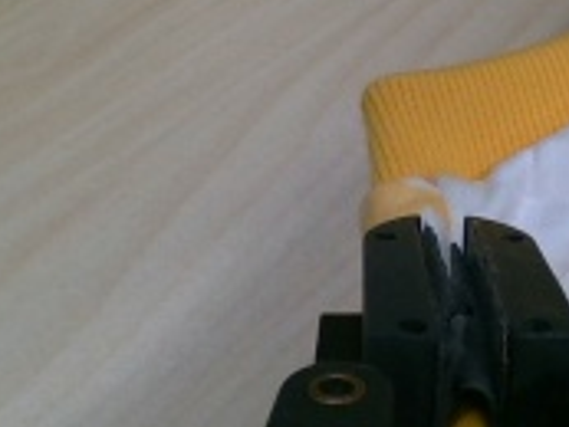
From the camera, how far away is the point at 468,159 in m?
0.119

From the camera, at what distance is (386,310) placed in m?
0.081

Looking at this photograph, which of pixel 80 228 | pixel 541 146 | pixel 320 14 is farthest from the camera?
pixel 320 14

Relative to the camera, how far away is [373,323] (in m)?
0.079

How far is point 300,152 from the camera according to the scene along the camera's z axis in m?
0.190

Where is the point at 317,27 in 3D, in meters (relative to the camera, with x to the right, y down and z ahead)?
(0.010, -0.053, 0.208)

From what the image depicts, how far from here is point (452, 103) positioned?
11.9 centimetres

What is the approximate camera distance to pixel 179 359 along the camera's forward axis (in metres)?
0.168

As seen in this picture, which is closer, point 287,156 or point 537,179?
point 537,179

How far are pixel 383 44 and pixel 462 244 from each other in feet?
0.356

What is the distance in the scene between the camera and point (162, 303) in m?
0.174

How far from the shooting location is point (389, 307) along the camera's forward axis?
0.267 feet

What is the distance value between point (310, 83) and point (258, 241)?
0.161 feet

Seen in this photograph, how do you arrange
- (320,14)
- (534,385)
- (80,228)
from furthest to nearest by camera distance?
(320,14), (80,228), (534,385)

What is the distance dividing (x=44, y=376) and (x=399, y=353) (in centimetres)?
11.6

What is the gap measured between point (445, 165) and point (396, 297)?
42 millimetres

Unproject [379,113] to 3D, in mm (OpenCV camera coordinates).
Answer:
(17, -17, 122)

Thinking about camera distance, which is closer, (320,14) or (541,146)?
(541,146)

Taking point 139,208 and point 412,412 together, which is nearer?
point 412,412

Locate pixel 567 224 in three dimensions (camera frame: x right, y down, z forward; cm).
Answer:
(5.1, 0.2, 12.4)

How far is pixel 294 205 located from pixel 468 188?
0.071 m

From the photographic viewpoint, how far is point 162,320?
0.566 ft

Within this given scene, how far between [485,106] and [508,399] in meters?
0.059
